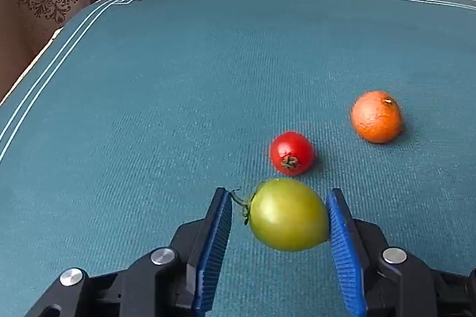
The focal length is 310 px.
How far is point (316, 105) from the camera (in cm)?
26.2
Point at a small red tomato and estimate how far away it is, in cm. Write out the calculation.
Location: (292, 154)
Edges: (276, 138), (307, 169)
Size in the image = sqrt((307 - 276)^2 + (169 - 138)^2) = 44 px
Physical size ≈ 2.9 cm
Distance = focal length * physical size / size in the image = 310 * 2.9 / 44 = 20.4 cm
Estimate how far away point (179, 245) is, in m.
0.087
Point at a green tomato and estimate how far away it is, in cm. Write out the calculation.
Location: (286, 214)
Edges: (248, 214), (326, 214)
Size in the image = 326 - 248 = 78 px
Physical size ≈ 2.8 cm
Distance = focal length * physical size / size in the image = 310 * 2.8 / 78 = 11.1 cm
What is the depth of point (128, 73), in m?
0.280
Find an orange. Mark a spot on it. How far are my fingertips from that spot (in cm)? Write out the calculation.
Where the fingertips would meet: pixel (275, 202), depth ≈ 13.1 cm
Orange: pixel (377, 120), depth ≈ 21.7 cm
Forward = object depth - fingertip depth = 21.7 - 13.1 = 8.6 cm
Right of the fingertips ≈ 7.3 cm
Down from the fingertips ≈ -3.5 cm
Straight-line distance = sqrt(forward^2 + right^2 + down^2) = sqrt(8.6^2 + 7.3^2 + (-3.5)^2) = 11.8 cm
